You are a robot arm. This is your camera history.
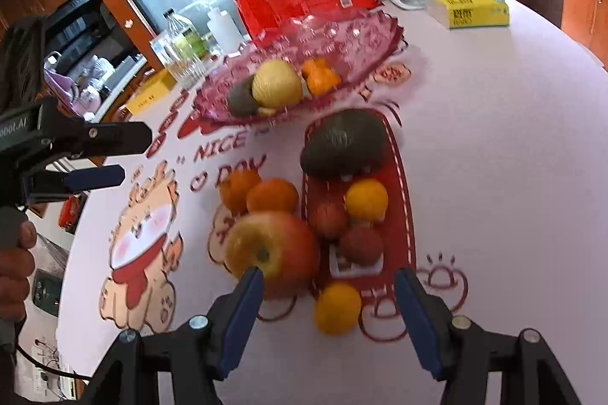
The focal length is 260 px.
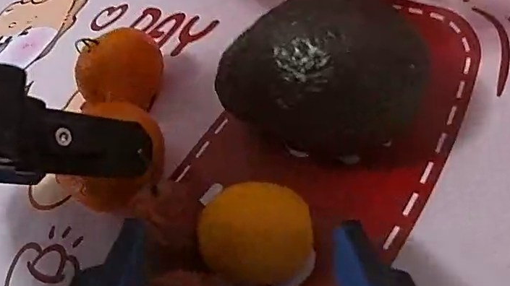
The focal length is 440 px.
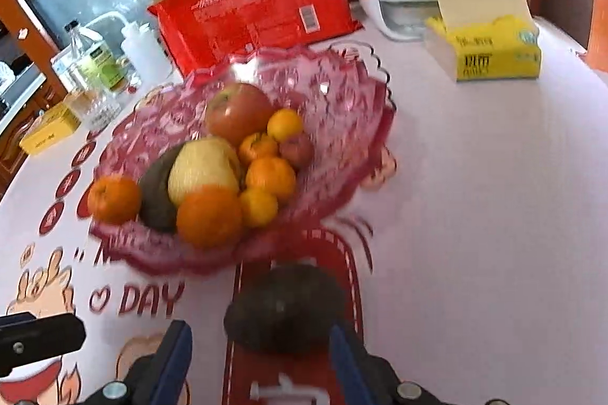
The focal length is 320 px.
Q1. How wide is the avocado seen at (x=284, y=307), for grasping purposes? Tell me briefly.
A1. I'd say 73 millimetres.

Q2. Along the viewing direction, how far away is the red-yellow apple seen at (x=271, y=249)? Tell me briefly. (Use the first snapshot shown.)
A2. Maybe 163 millimetres.

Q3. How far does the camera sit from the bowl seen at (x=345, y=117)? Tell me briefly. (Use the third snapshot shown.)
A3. I'd say 258 millimetres.

